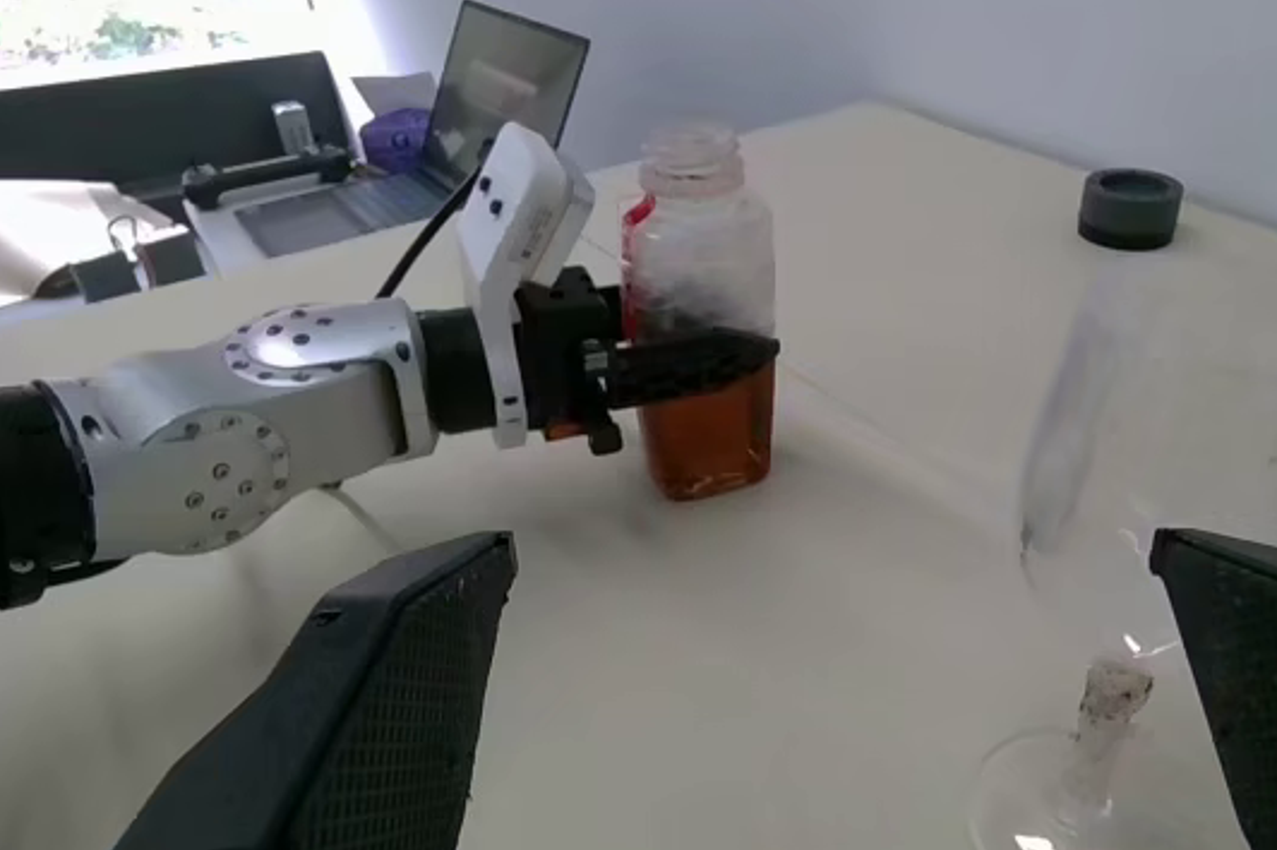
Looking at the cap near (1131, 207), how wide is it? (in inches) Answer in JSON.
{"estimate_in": 2.2}
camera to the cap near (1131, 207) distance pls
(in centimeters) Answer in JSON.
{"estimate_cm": 58.2}
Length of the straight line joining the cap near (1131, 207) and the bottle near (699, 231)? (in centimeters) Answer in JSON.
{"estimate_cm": 36.0}
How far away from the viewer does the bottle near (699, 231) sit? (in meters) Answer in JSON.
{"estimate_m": 0.343}
